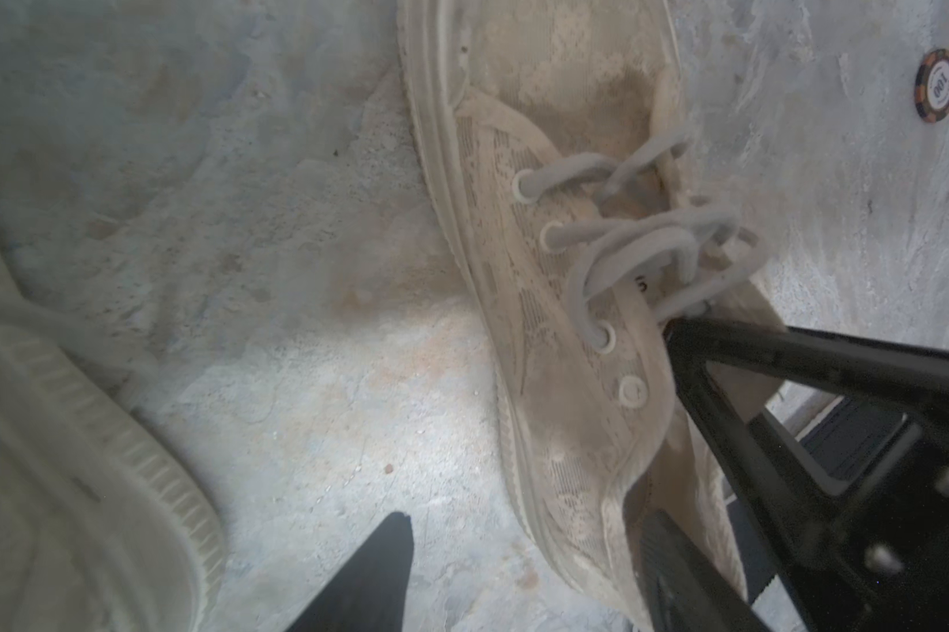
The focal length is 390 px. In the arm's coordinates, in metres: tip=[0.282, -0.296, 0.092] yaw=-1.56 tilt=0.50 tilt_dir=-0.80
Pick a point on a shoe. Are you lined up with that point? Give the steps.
Shoe: at (540, 57)
Spot straight below the gripper: (464, 406)
Gap right in the picture ≈ 0.028 m
Gap up in the picture ≈ 0.128 m
Picture right, in the arm's axes = (cos(yaw), sin(yaw)) = (cos(-1.56), sin(-1.56)) = (0.011, -1.000)
Picture up, in the arm's axes = (-sin(yaw), cos(yaw)) = (1.000, 0.011)
Move = gap right × picture right + gap up × picture up = 0.028 × (0.011, -1.000) + 0.128 × (1.000, 0.011) = (0.128, -0.027) m
New position = tip + move = (0.282, -0.296) + (0.128, -0.027) = (0.410, -0.323) m
Length of the move = √(0.128² + (-0.027)²) = 0.131 m
Lined up (within 0.02 m)? 0.131 ≥ 0.02, so no
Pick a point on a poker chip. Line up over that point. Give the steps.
Poker chip: at (939, 76)
Spot straight below the gripper: (464, 406)
Gap right in the picture ≈ 0.300 m
Gap up in the picture ≈ 0.161 m
Picture right, in the arm's axes = (cos(yaw), sin(yaw)) = (cos(-1.56), sin(-1.56)) = (0.011, -1.000)
Picture up, in the arm's axes = (-sin(yaw), cos(yaw)) = (1.000, 0.011)
Move = gap right × picture right + gap up × picture up = 0.300 × (0.011, -1.000) + 0.161 × (1.000, 0.011) = (0.164, -0.298) m
New position = tip + move = (0.282, -0.296) + (0.164, -0.298) = (0.446, -0.594) m
Length of the move = √(0.164² + (-0.298)²) = 0.340 m
Lined up before the move (within 0.02 m)? 0.340 ≥ 0.02, so no
